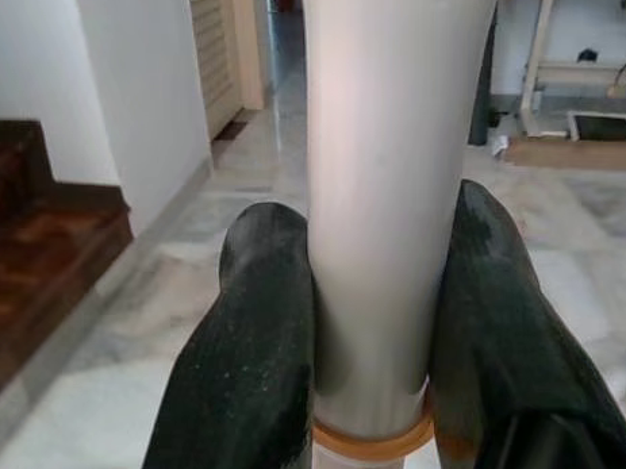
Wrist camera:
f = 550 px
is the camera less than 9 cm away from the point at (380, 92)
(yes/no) yes
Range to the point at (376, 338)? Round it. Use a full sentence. The point at (376, 338) has a depth from the camera of 8 cm.
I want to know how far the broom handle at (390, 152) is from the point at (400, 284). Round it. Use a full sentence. The broom handle at (390, 152) and the point at (400, 284) are 2 cm apart.
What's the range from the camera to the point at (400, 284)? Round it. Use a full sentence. The point at (400, 284) is at a depth of 8 cm.
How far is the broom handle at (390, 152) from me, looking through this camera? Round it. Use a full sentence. From where the picture was taken, the broom handle at (390, 152) is about 6 cm away.
